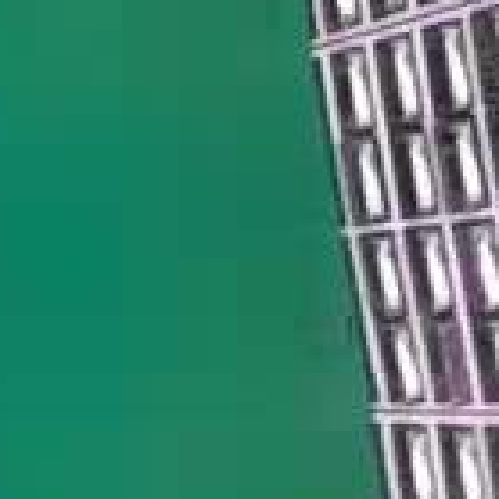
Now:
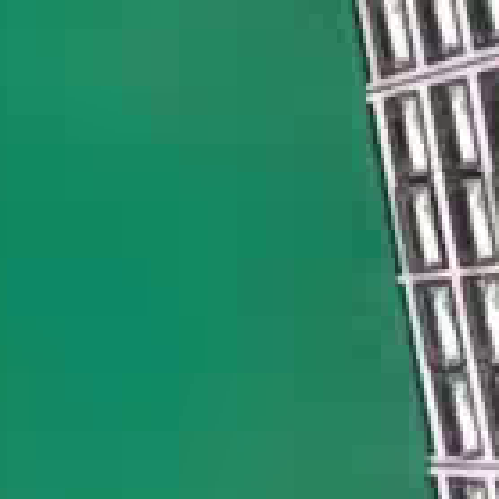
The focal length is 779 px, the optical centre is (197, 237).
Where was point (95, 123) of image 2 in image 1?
[42, 65]
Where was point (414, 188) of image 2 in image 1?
[358, 141]
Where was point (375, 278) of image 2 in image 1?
[321, 230]
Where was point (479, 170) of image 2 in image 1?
[421, 123]
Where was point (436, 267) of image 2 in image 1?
[379, 219]
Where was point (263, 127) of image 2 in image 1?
[211, 77]
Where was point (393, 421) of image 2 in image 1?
[338, 369]
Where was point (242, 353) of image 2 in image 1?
[190, 298]
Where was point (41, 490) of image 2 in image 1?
out of view
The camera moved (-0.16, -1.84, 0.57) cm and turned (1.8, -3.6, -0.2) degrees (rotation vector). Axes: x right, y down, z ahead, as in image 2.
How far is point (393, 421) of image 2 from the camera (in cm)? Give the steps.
Match in image 1: (338, 369)
Lens distortion: small
Without the rotation = (338, 369) rotated by (-1.8, 3.6, 0.2) degrees = (390, 397)
Disparity in y = 397 - 421 = -24 px
Pixels from centre = 397 - 237 = 160 px
Depth = (focal length * move down - pixels from centre * move ahead) / disparity = (779 * (-1.84) - 160 * 0.57) / (-24) = (-1433.36 - 91.2) / (-24) = -1524.56 / (-24) = 63.5 cm
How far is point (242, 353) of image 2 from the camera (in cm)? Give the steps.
Match in image 1: (190, 298)
Lens distortion: small
Without the rotation = (190, 298) rotated by (-1.8, 3.6, 0.2) degrees = (239, 323)
Disparity in y = 323 - 353 = -30 px
Pixels from centre = 323 - 237 = 86 px
Depth = (focal length * move down - pixels from centre * move ahead) / disparity = (779 * (-1.84) - 86 * 0.57) / (-30) = (-1433.36 - 49.02) / (-30) = -1482.38 / (-30) = 49.4 cm
